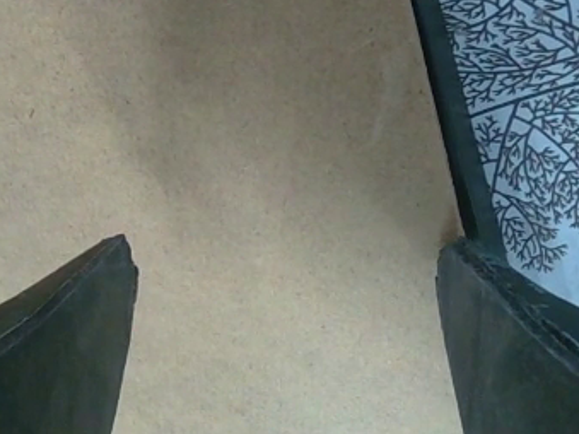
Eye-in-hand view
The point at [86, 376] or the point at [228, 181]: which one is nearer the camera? point at [86, 376]
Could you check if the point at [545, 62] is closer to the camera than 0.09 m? No
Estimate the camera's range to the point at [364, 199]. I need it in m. 0.166
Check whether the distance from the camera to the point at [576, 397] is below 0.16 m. Yes
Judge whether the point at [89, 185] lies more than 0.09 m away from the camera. Yes
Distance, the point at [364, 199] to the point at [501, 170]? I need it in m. 0.030
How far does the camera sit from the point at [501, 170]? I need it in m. 0.157
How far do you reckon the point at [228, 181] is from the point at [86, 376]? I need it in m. 0.068
